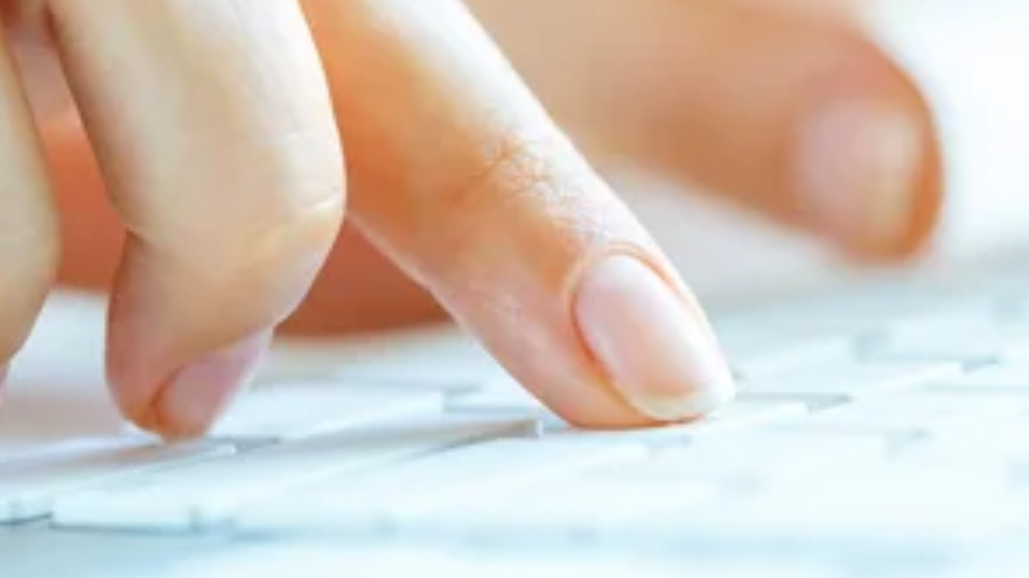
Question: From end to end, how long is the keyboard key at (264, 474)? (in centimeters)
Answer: Probably 2.9 centimeters.

